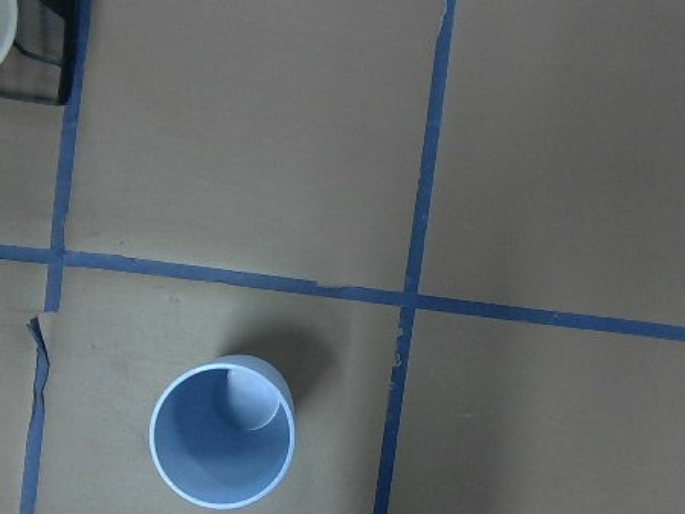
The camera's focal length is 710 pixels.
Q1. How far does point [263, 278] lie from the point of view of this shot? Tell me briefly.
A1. It's about 48.0 cm away.

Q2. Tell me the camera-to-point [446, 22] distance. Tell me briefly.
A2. About 48.1 cm.

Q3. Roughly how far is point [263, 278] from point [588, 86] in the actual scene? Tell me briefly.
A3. 25.6 cm or so.

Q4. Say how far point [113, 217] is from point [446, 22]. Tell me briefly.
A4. 25.9 cm or so.

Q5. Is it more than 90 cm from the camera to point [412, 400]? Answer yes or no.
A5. No.

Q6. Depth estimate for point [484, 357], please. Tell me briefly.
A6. That's 48.4 cm.

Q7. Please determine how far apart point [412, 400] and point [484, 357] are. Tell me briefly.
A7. Close to 5.7 cm.

